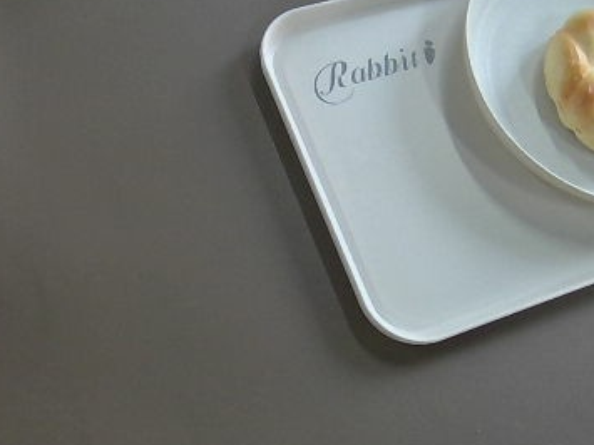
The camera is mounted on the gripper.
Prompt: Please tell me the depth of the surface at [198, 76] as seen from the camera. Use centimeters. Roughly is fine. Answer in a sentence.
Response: The camera is separated from the surface at [198, 76] by 47 centimeters.

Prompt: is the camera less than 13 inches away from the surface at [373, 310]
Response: no

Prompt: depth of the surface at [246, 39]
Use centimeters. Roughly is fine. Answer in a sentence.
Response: The z-distance from the camera to the surface at [246, 39] is 49 centimeters.

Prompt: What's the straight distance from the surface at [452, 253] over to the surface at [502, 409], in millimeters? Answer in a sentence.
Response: The straight-line distance between the surface at [452, 253] and the surface at [502, 409] is 93 millimeters.

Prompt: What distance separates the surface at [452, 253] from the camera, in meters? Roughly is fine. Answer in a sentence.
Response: From where the picture was taken, the surface at [452, 253] is about 0.46 meters away.

